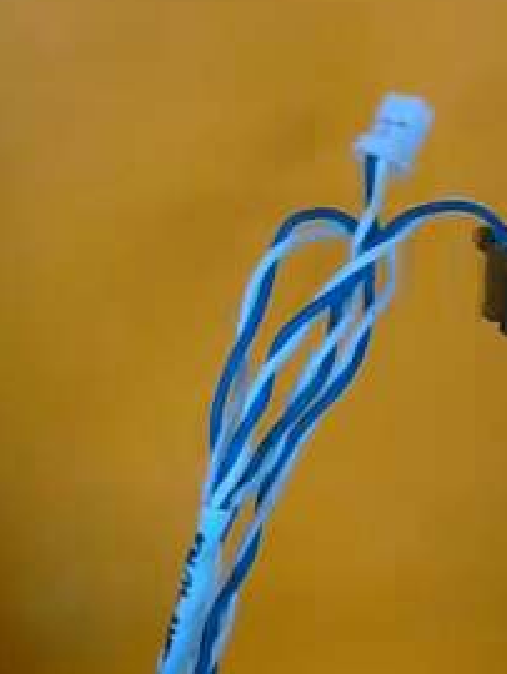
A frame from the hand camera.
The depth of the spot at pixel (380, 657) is 169mm.
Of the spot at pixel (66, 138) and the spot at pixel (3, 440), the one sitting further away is the spot at pixel (3, 440).
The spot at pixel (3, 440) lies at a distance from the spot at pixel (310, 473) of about 50mm.
